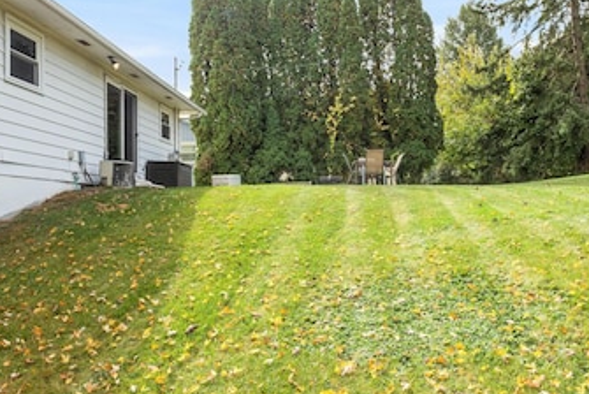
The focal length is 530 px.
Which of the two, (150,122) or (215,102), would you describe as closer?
(150,122)

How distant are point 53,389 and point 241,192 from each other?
581cm

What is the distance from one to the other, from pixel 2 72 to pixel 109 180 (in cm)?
332

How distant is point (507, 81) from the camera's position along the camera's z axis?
1820 cm

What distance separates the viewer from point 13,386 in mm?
4017

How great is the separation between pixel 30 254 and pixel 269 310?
3393mm

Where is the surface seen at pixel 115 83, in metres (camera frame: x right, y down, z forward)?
(-3.96, -2.58, 12.03)

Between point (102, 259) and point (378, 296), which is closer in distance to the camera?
point (378, 296)

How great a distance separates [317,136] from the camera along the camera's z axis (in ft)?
63.3

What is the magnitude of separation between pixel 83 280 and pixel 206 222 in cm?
204

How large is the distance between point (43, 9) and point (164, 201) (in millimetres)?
3462

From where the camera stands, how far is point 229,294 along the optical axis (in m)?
5.10

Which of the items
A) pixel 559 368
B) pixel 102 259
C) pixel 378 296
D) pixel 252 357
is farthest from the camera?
pixel 102 259

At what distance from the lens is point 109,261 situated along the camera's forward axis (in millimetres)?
6207

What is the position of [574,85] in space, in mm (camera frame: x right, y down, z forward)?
(9573, -3819, 17046)

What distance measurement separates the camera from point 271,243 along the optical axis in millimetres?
6499

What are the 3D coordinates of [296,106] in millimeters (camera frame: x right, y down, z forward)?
(110, -3394, 19392)

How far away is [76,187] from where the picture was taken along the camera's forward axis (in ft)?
32.9

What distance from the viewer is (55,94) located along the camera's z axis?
944cm

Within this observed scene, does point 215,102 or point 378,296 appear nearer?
point 378,296

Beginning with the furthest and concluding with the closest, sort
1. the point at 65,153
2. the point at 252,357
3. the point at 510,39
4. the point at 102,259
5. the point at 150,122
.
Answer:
the point at 510,39
the point at 150,122
the point at 65,153
the point at 102,259
the point at 252,357

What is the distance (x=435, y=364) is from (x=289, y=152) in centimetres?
1579

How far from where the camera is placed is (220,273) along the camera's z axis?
566 centimetres
